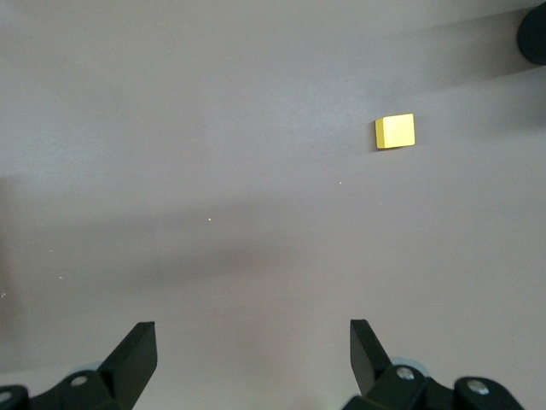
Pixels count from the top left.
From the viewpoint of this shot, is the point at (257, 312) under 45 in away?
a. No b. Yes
b.
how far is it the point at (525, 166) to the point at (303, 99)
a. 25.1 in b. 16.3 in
b.
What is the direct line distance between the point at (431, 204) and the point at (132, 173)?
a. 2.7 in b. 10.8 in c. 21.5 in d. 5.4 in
c.
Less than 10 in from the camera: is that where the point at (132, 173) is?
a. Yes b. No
b.
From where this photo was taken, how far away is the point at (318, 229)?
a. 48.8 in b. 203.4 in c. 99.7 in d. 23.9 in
d.
